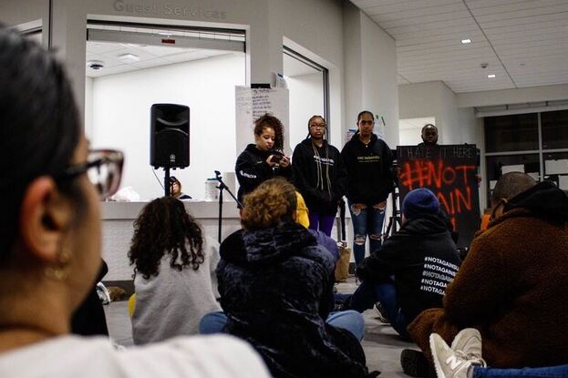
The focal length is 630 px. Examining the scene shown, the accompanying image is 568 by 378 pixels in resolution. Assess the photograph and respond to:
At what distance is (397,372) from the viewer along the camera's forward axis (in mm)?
2844

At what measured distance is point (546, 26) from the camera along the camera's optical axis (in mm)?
8289

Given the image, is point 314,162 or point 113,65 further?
point 113,65

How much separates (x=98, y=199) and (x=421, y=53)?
9508 mm

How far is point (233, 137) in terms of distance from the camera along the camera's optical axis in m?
8.68

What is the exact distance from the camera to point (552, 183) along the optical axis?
7.01 ft

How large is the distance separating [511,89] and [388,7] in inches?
227

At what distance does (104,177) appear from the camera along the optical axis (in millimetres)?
565

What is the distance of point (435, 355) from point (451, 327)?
0.53 ft

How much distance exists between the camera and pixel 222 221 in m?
5.86

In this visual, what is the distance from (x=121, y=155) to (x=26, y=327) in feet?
0.62

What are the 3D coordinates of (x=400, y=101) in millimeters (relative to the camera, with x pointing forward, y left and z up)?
(11666, -2184, 1638)

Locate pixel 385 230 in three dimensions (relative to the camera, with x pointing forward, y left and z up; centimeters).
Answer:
(790, -128, -53)

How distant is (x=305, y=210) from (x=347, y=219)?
3.12m

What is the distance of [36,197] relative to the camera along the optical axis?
45 cm

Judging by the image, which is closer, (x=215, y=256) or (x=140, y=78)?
(x=215, y=256)

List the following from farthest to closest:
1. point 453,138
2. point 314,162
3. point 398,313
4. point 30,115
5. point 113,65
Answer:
1. point 453,138
2. point 113,65
3. point 314,162
4. point 398,313
5. point 30,115

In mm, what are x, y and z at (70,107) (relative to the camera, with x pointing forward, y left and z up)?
(501, 170, 65)

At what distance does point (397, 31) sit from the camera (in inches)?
335

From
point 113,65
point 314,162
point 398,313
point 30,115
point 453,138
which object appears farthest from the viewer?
point 453,138

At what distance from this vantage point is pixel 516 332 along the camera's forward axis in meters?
2.12

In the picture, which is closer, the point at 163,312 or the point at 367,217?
the point at 163,312

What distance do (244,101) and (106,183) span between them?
5.39 meters
